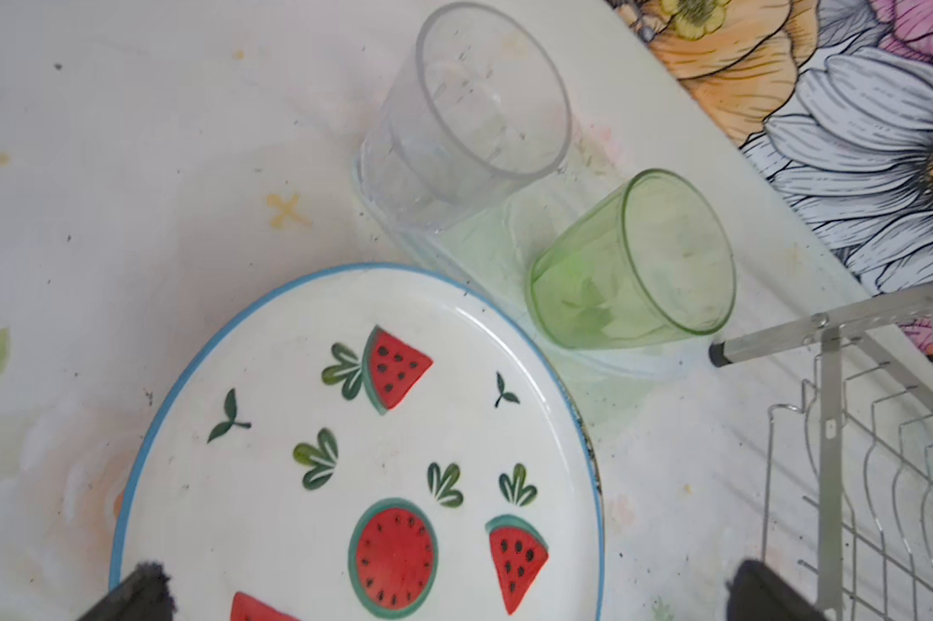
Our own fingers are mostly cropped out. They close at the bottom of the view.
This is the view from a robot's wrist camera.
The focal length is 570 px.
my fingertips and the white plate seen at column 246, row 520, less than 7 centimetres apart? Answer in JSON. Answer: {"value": false}
